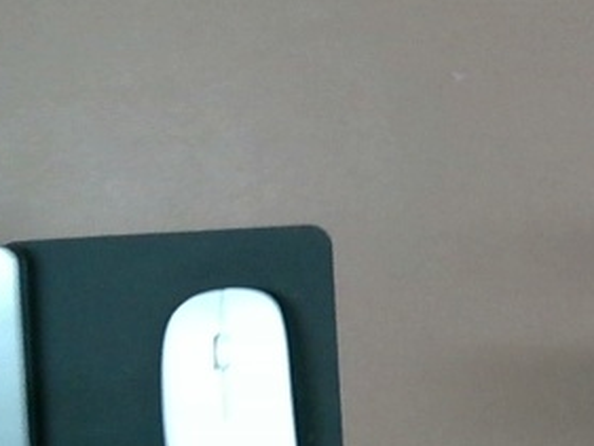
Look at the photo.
is the mouse at <229, 411> further away than 60cm from cam
no
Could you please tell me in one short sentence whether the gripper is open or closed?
No gripper can be clearly seen in this photo, so I can't tell whether it is open or closed.
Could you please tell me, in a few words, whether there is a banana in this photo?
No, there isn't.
Let me check the distance from the mouse at <229, 411> to the surface at <444, 161>. I need it in centimetres. Roughly is fine.
15
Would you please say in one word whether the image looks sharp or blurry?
Blurry
If I'm looking through this camera, how far away is the surface at <138, 201> in centimetres? Roughly is fine.
41
